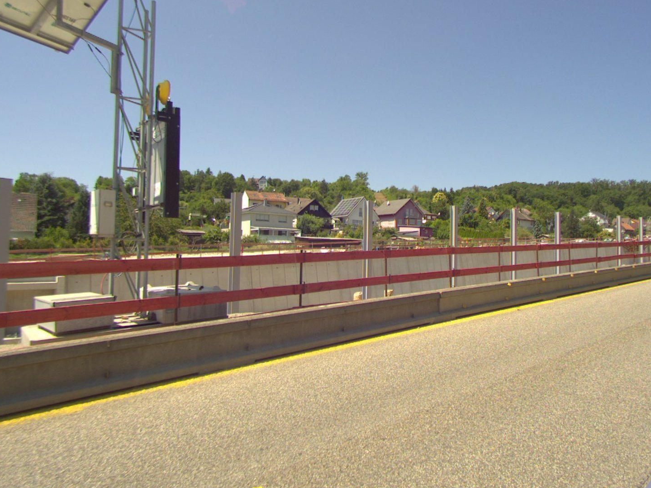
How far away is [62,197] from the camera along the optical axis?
68.0 meters

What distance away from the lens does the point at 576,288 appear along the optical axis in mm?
10903

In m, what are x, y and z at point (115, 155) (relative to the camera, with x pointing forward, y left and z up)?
(6.46, 3.04, 1.23)

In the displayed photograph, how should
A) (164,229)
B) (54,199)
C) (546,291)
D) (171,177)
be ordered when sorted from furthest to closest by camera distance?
1. (54,199)
2. (164,229)
3. (546,291)
4. (171,177)

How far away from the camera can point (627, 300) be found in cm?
968

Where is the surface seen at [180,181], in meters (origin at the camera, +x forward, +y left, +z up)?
(6.29, 2.03, 0.85)

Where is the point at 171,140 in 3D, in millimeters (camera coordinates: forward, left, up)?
(6322, 2185, 1402)

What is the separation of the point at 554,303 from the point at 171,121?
8133mm

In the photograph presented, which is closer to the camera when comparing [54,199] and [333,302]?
[333,302]

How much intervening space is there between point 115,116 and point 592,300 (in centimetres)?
983

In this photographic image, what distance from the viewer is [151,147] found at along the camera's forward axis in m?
7.17

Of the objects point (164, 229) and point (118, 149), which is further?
point (164, 229)

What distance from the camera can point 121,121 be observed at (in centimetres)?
645

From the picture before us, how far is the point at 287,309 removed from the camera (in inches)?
1515

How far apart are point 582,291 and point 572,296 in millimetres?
1336

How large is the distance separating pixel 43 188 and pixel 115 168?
238 feet

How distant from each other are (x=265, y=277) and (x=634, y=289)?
29.2 metres

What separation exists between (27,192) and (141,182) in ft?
245

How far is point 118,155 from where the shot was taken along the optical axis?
256 inches

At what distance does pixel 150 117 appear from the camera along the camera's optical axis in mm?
6645

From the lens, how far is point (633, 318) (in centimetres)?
771

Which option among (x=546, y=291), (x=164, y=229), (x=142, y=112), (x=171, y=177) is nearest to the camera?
(x=171, y=177)

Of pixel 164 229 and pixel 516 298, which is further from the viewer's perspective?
pixel 164 229
